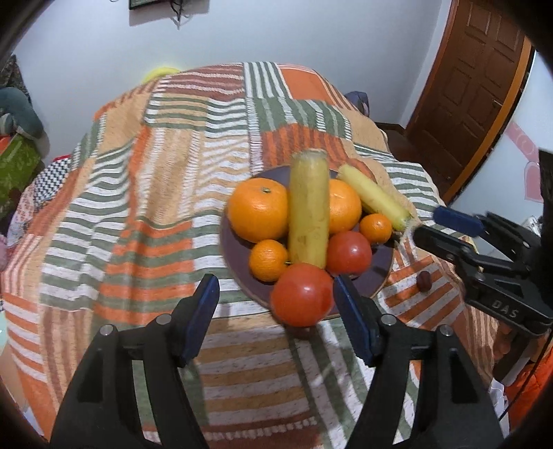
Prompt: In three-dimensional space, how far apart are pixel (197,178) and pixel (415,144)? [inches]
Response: Straight line: 86.2 inches.

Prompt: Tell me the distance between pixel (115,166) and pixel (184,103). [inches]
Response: It's about 6.8 inches.

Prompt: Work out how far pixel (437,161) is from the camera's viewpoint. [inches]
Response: Looks like 59.5 inches.

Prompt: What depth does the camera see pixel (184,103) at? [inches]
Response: 13.0 inches from the camera.

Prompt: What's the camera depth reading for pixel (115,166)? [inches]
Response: Looks like 10.7 inches.

